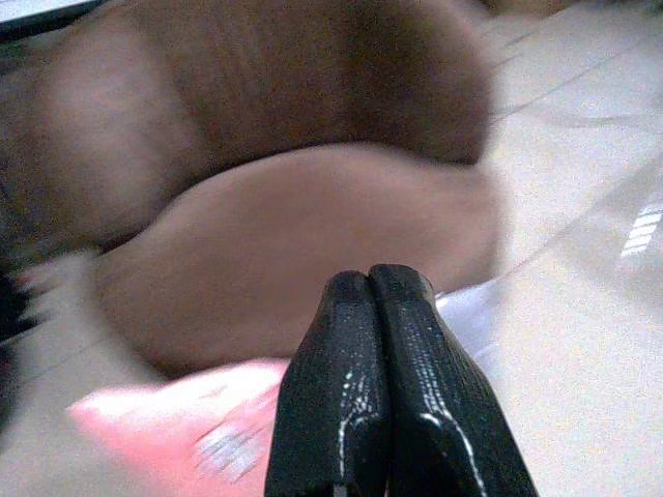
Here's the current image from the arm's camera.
**Question:** What's the distance to point <616, 301> from the camera position?
**Answer:** Close to 96.4 cm.

**Question:** How far into the scene is point <535, 257>, counting from the camera?
**Answer:** Somewhere near 111.0 cm.

**Question:** Estimate the true distance between point <144, 38> and point <225, 466>.
**Answer:** Around 78.8 cm, point to point.

